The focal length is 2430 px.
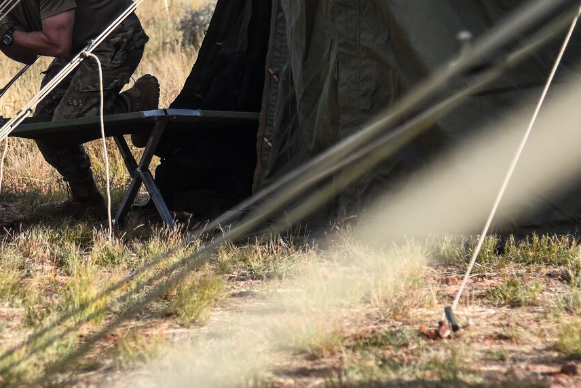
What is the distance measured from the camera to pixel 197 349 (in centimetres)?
801

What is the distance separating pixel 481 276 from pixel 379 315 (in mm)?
1272

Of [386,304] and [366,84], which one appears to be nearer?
[386,304]

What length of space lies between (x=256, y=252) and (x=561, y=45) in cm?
163

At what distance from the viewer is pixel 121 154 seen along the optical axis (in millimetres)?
12659

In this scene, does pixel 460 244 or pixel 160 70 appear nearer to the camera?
pixel 460 244

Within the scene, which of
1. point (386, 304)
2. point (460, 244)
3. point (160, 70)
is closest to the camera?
point (386, 304)

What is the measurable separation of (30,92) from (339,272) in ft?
34.8

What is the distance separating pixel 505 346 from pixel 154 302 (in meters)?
1.74

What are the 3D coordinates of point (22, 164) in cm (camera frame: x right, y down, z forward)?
(-178, -20, 1613)

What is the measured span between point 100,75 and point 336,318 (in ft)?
7.69

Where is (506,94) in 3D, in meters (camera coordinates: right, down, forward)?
(0.93, -0.43, 10.56)

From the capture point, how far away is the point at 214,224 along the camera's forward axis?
1021cm

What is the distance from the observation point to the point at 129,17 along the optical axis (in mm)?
12650

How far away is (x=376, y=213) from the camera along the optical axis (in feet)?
36.4

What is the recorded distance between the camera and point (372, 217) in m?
11.1

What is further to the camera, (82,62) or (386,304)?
(82,62)

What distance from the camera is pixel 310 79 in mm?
11333

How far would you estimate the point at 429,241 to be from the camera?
1074 cm

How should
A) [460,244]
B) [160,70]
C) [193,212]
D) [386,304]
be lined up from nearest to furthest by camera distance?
[386,304]
[460,244]
[193,212]
[160,70]

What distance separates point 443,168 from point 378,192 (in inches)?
19.1

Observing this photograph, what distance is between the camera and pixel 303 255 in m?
10.7

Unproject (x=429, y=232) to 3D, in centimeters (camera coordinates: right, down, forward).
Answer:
(61, 17, 1080)
